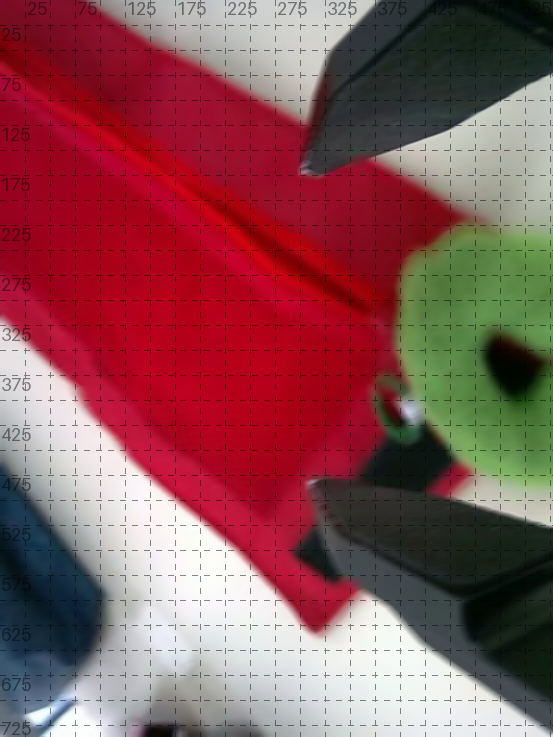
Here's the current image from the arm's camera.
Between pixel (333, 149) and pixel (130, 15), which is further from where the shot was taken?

pixel (130, 15)

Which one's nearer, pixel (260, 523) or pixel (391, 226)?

pixel (391, 226)

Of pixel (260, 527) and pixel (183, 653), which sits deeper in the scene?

pixel (183, 653)

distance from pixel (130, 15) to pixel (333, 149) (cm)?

15.7

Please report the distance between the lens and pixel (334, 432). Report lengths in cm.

17.9

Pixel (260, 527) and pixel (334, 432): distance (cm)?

7.1

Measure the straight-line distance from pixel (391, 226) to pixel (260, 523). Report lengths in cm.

14.6

